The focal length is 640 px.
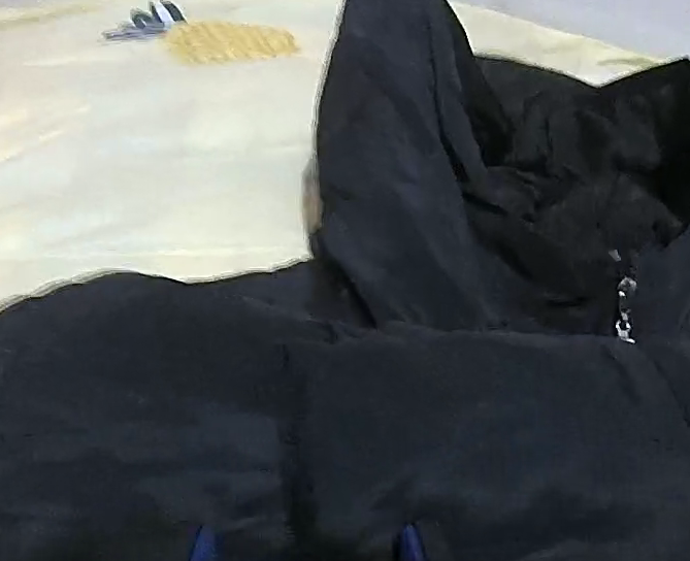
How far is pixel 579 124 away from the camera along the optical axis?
1.287 feet

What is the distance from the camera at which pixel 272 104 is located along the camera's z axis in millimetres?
437

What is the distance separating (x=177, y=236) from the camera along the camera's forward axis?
31.0 centimetres

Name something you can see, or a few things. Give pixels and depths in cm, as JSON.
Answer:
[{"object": "hood", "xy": [423, 147], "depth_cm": 26.2}, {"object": "bed", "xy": [10, 187], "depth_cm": 33.1}, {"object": "black hooded jacket", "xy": [474, 436], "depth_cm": 14.6}]

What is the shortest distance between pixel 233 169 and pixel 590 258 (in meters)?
0.211

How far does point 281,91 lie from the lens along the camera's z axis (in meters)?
0.454

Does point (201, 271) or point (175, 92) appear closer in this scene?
point (201, 271)

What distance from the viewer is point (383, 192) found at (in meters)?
0.251

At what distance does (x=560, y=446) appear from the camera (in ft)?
0.485

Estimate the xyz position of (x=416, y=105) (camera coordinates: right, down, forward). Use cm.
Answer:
(3.2, -7.8, 27.4)

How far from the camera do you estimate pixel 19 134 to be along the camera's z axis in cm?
37.6

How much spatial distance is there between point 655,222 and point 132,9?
1.655ft

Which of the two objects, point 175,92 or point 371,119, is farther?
point 175,92

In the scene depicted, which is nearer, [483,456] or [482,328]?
[483,456]

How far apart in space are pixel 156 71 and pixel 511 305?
355 millimetres

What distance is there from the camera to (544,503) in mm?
139

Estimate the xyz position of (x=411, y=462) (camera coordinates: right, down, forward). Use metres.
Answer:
(0.015, 0.041, 0.139)
